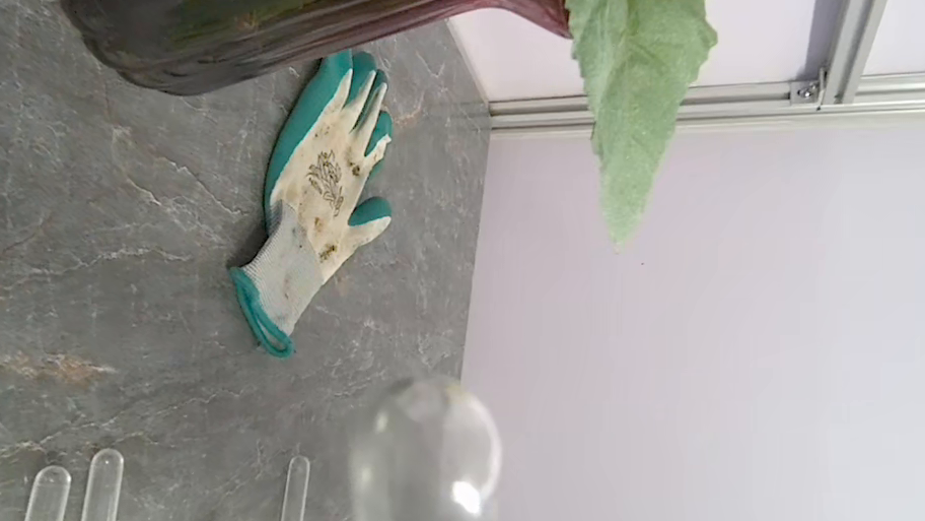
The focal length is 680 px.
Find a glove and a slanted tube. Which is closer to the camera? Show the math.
Glove: at (331, 145), depth ≈ 46.2 cm
Slanted tube: at (399, 467), depth ≈ 7.0 cm
Comparison: 7.0 < 46.2
Closer: slanted tube
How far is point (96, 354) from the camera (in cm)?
30.3
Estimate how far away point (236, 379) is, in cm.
39.5
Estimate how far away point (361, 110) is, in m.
0.481
